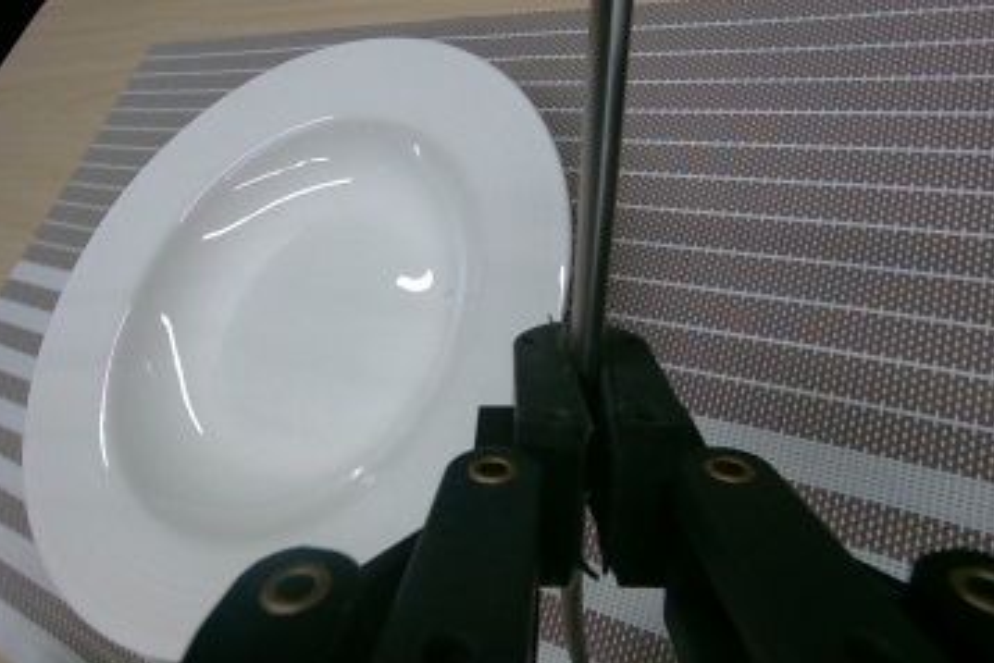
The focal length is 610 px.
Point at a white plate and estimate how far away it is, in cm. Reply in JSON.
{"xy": [320, 270], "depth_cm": 22.7}
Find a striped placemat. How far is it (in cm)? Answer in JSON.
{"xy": [862, 256], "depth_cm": 16.5}
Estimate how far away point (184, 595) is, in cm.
16.6
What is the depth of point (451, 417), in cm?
15.9
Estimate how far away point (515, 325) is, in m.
0.159
